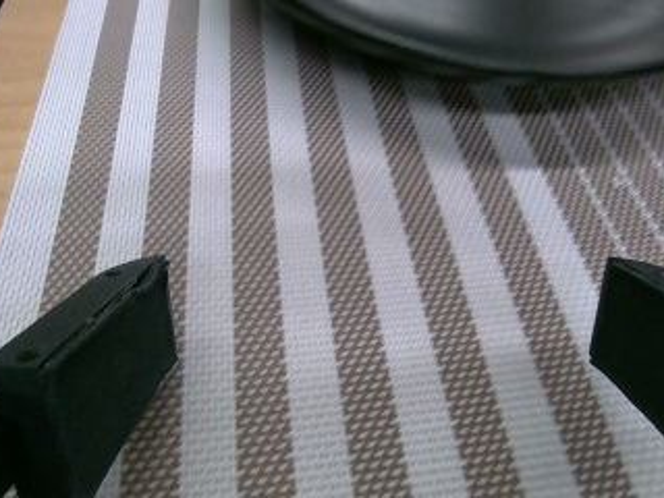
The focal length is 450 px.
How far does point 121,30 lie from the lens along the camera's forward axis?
161mm

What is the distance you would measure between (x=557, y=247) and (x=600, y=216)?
0.060 ft

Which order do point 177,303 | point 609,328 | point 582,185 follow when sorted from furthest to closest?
point 582,185 → point 177,303 → point 609,328

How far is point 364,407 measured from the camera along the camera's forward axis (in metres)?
0.097

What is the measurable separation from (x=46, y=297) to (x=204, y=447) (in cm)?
5.4

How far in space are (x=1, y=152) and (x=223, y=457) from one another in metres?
0.109

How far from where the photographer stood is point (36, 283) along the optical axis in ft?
0.362

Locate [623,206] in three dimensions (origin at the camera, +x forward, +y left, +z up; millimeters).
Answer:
(126, -83, 12)

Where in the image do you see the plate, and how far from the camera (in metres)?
(526, 32), 0.159 metres

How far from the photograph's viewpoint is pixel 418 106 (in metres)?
0.144

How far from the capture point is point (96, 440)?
0.064m

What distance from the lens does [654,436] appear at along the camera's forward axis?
0.094 m

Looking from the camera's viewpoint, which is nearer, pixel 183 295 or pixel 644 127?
pixel 183 295

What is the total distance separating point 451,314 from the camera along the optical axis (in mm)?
108

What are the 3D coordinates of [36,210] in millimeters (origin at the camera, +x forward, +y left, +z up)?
(121, 79, 10)

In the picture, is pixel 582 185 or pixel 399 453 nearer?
pixel 399 453

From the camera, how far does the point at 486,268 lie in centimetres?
11.5

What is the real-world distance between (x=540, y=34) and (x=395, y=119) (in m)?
0.068
